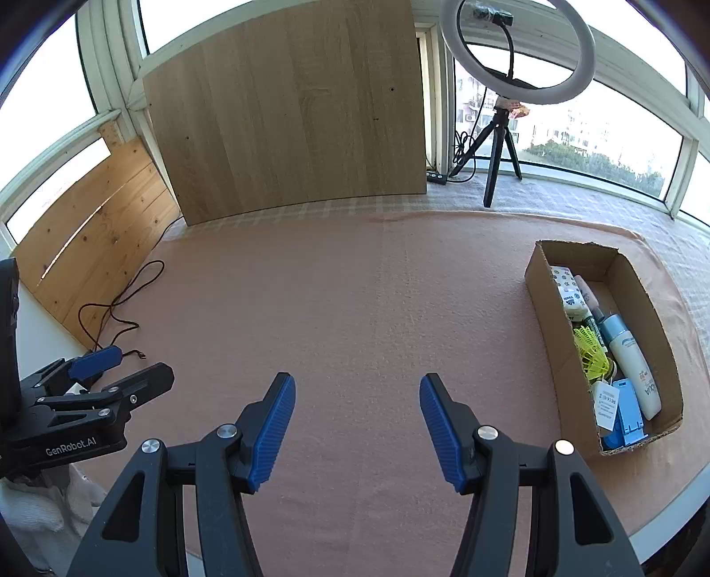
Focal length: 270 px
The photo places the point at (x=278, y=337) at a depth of 13 in.
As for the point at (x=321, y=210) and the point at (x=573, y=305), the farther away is the point at (x=321, y=210).
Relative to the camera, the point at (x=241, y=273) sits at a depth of 16 in.
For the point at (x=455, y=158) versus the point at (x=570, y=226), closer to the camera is the point at (x=570, y=226).
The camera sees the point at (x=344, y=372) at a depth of 11 in.
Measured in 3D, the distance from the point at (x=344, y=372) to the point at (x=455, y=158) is 19 in.
